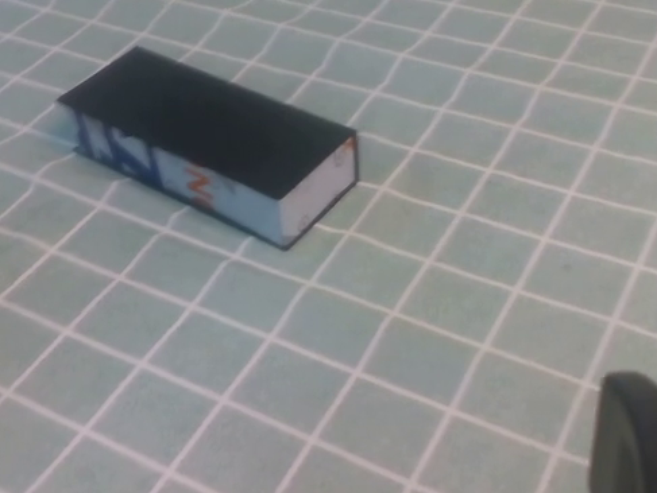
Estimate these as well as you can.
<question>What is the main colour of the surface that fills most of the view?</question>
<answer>Pale grey-green</answer>
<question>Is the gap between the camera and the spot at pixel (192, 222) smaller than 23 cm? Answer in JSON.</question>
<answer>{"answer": false}</answer>
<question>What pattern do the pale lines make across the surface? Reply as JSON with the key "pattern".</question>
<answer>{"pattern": "grid"}</answer>
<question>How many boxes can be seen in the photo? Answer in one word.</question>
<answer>One</answer>
